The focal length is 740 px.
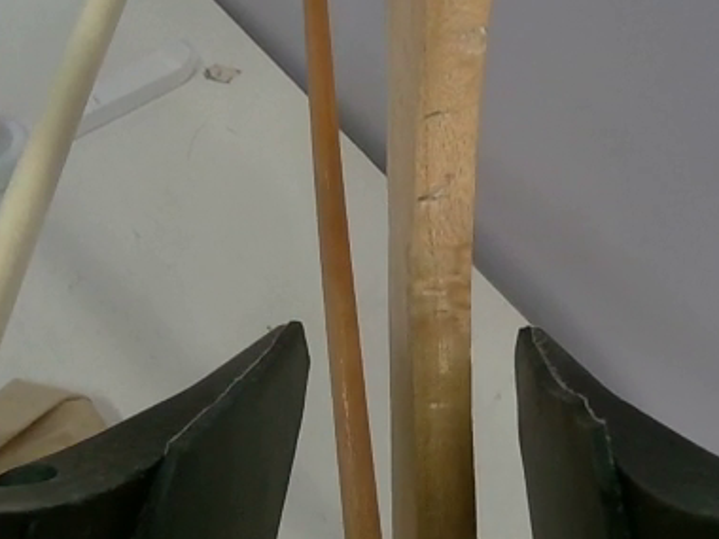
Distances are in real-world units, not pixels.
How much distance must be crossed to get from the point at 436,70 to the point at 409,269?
3.2cm

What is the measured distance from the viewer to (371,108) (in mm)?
642

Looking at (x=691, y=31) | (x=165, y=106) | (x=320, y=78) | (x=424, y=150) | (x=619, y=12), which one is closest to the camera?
(x=424, y=150)

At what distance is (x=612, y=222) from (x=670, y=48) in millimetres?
131

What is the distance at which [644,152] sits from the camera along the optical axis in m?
0.436

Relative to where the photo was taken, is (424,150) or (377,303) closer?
(424,150)

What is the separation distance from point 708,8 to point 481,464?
0.324 m

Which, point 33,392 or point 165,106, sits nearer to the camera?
point 33,392

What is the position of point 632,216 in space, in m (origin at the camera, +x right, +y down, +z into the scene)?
(0.178, -0.035, 0.466)

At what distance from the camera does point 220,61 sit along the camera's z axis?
27.41 inches

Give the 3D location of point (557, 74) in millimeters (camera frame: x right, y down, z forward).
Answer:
(127, -125, 463)

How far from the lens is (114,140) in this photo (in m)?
0.628

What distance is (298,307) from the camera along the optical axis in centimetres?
56.4

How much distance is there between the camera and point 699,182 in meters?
0.414

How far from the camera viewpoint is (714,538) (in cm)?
4.4

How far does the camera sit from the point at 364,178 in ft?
2.110

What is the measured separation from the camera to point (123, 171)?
613 mm

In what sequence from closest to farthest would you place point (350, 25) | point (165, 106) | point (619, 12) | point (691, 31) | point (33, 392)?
point (691, 31) < point (619, 12) < point (33, 392) < point (350, 25) < point (165, 106)

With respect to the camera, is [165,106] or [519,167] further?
[165,106]

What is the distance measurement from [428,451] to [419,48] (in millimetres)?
66

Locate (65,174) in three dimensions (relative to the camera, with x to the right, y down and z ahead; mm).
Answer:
(-227, -74, 602)

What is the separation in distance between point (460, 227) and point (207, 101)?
0.584 m

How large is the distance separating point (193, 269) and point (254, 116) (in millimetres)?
168
